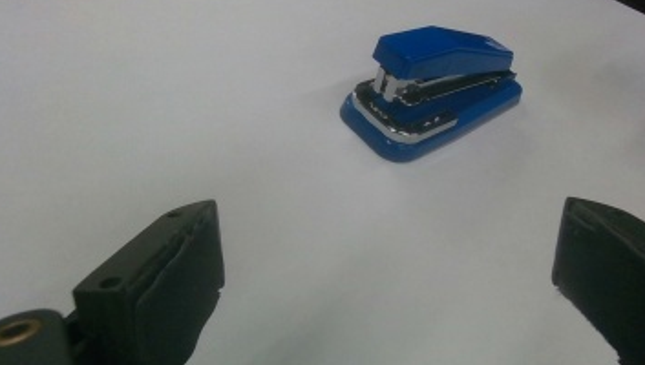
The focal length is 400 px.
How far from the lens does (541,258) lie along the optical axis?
0.617 ft

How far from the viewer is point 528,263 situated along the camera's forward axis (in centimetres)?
18.5

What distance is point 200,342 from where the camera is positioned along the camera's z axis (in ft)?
0.476

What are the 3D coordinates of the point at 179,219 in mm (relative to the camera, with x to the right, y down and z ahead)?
(-30, 8, 86)

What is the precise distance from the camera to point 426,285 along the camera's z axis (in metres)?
0.170

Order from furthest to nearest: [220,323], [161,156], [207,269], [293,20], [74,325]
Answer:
[293,20] > [161,156] > [220,323] > [207,269] > [74,325]

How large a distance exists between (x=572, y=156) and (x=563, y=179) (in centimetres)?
2.8

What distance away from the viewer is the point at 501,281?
0.176m

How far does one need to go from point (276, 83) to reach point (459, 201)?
0.133m

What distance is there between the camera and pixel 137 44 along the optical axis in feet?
0.858

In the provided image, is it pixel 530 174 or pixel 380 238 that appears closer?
pixel 380 238

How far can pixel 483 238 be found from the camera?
192 millimetres

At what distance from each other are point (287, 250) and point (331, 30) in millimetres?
202

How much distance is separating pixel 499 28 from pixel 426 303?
29.7 cm

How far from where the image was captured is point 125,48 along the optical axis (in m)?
0.257

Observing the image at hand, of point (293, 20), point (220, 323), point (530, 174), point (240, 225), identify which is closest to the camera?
point (220, 323)

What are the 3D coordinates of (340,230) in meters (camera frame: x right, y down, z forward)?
(0.009, 0.023, 0.185)

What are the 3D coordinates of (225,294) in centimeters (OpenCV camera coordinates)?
(-3.8, 4.4, 15.8)

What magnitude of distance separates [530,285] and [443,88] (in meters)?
0.119

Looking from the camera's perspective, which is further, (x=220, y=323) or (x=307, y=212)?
(x=307, y=212)

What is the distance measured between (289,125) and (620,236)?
181 millimetres

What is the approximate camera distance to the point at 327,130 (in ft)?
0.756

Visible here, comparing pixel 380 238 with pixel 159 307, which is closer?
pixel 159 307
